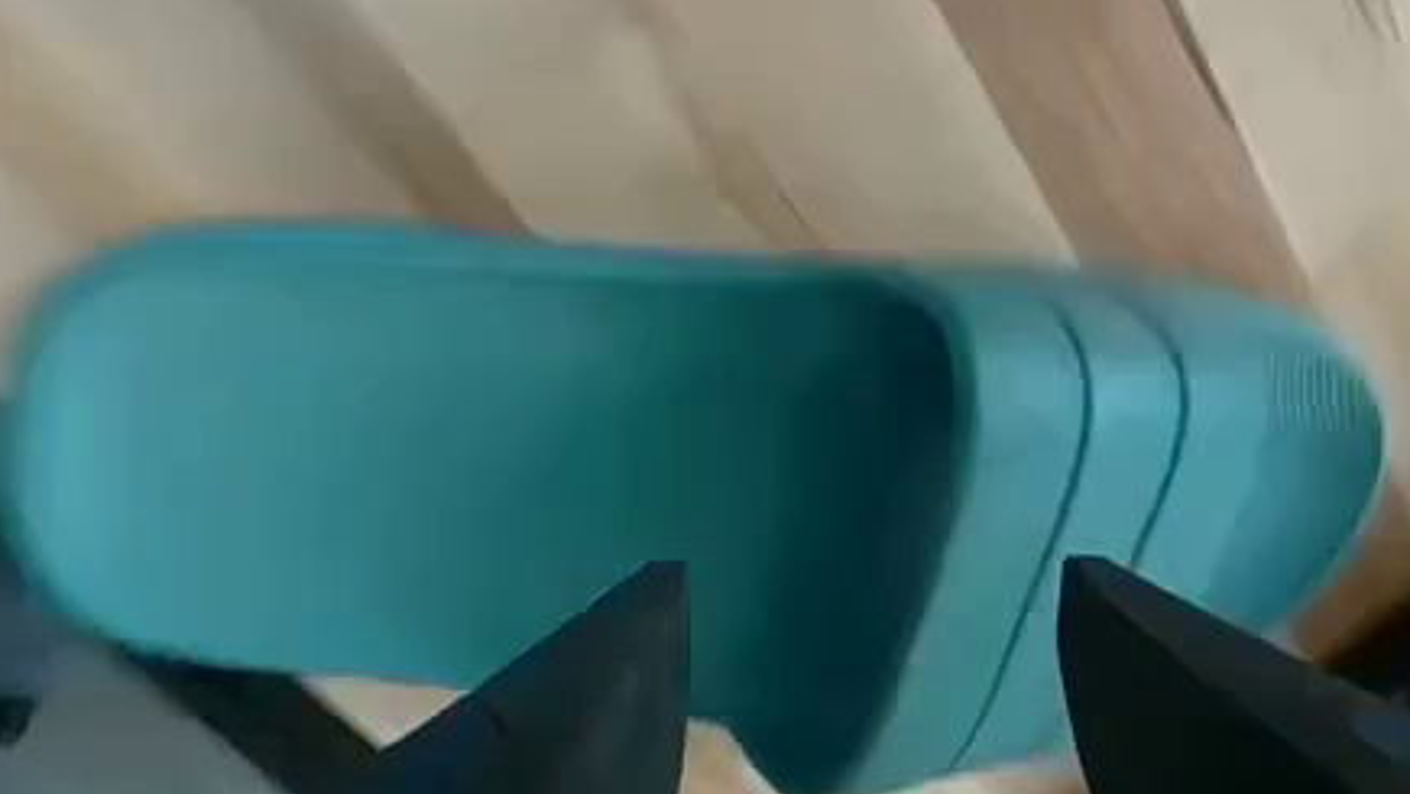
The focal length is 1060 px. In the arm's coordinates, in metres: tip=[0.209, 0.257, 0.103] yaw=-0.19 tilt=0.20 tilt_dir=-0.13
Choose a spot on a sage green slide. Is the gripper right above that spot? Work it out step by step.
Sage green slide: pixel (701, 484)
Where the gripper would land: (731, 349)
Gap right in the image ≈ -0.007 m
Gap up in the image ≈ -0.027 m
Image right, in the arm's axes = (cos(yaw), sin(yaw)) = (cos(-0.19), sin(-0.19)) = (0.982, -0.189)
Image up, in the arm's axes = (-sin(yaw), cos(yaw)) = (0.189, 0.982)
Move = gap right * image right + gap up * image up = -0.007 * (0.982, -0.189) + (-0.027) * (0.189, 0.982) = (-0.012, -0.025) m
Goal = tip + move = (0.209, 0.257) + (-0.012, -0.025) = (0.197, 0.232) m
Distance to move = sqrt((-0.012)^2 + (-0.025)^2) = 0.028 m
Lined up (within 0.02 m)? 0.028 >= 0.02, so no
